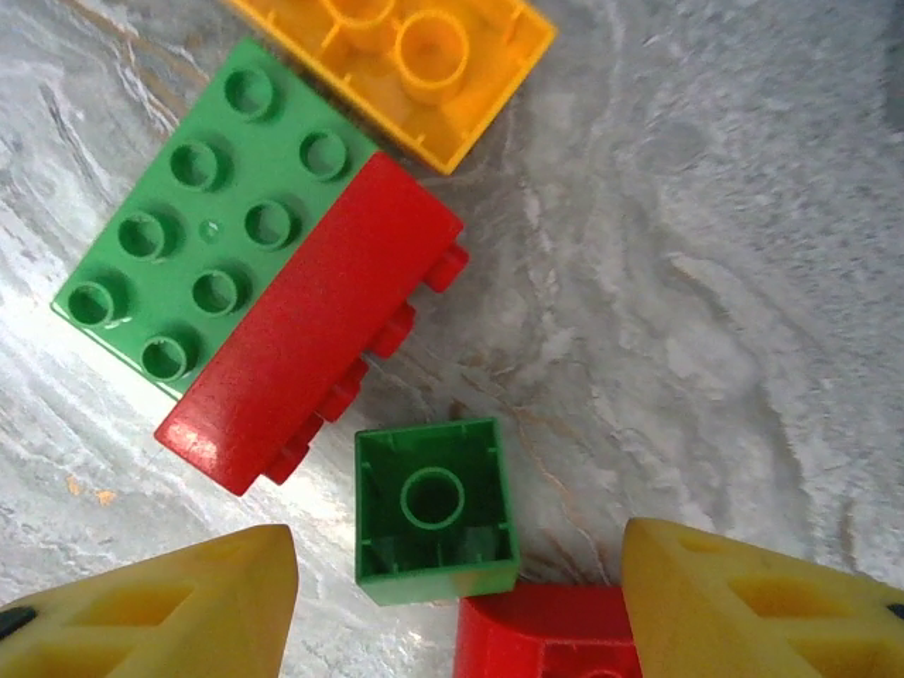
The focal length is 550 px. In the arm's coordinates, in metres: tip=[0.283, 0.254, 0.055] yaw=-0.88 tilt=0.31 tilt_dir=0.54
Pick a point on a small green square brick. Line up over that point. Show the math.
Small green square brick: at (434, 512)
Where the gripper would land: (453, 492)
Offset right in the picture ≈ -0.004 m
Offset up in the picture ≈ -0.005 m
Picture right, in the arm's axes = (cos(yaw), sin(yaw)) = (cos(-0.88), sin(-0.88)) = (0.637, -0.771)
Picture up, in the arm's axes = (-sin(yaw), cos(yaw)) = (0.771, 0.637)
Move = offset right · picture right + offset up · picture up = -0.004 · (0.637, -0.771) + (-0.005) · (0.771, 0.637) = (-0.006, 0.000) m
Target = tip + move = (0.283, 0.254) + (-0.006, 0.000) = (0.277, 0.254) m
Length of the move = √((-0.006)² + 0.000²) = 0.006 m
Already lined up (within 0.02 m)? 0.006 < 0.02, so yes
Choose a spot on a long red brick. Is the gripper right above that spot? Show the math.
Long red brick: at (304, 339)
Where the gripper would land: (453, 492)
Offset right in the picture ≈ -0.025 m
Offset up in the picture ≈ 0.035 m
Picture right, in the arm's axes = (cos(yaw), sin(yaw)) = (cos(-0.88), sin(-0.88)) = (0.637, -0.771)
Picture up, in the arm's axes = (-sin(yaw), cos(yaw)) = (0.771, 0.637)
Move = offset right · picture right + offset up · picture up = -0.025 · (0.637, -0.771) + 0.035 · (0.771, 0.637) = (0.011, 0.042) m
Target = tip + move = (0.283, 0.254) + (0.011, 0.042) = (0.294, 0.296) m
Length of the move = √(0.011² + 0.042²) = 0.043 m
Lined up (within 0.02 m)? 0.043 ≥ 0.02, so no
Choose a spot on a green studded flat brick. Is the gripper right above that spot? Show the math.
Green studded flat brick: at (170, 269)
Where the gripper would land: (453, 492)
Offset right in the picture ≈ -0.053 m
Offset up in the picture ≈ 0.048 m
Picture right, in the arm's axes = (cos(yaw), sin(yaw)) = (cos(-0.88), sin(-0.88)) = (0.637, -0.771)
Picture up, in the arm's axes = (-sin(yaw), cos(yaw)) = (0.771, 0.637)
Move = offset right · picture right + offset up · picture up = -0.053 · (0.637, -0.771) + 0.048 · (0.771, 0.637) = (0.003, 0.071) m
Target = tip + move = (0.283, 0.254) + (0.003, 0.071) = (0.286, 0.325) m
Length of the move = √(0.003² + 0.071²) = 0.071 m
Lined up (within 0.02 m)? 0.071 ≥ 0.02, so no
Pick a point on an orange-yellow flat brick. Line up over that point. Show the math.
Orange-yellow flat brick: at (410, 57)
Where the gripper would land: (453, 492)
Offset right in the picture ≈ -0.007 m
Offset up in the picture ≈ 0.085 m
Picture right, in the arm's axes = (cos(yaw), sin(yaw)) = (cos(-0.88), sin(-0.88)) = (0.637, -0.771)
Picture up, in the arm's axes = (-sin(yaw), cos(yaw)) = (0.771, 0.637)
Move = offset right · picture right + offset up · picture up = -0.007 · (0.637, -0.771) + 0.085 · (0.771, 0.637) = (0.061, 0.060) m
Target = tip + move = (0.283, 0.254) + (0.061, 0.060) = (0.344, 0.314) m
Length of the move = √(0.061² + 0.060²) = 0.086 m
Already lined up (within 0.02 m)? 0.086 ≥ 0.02, so no
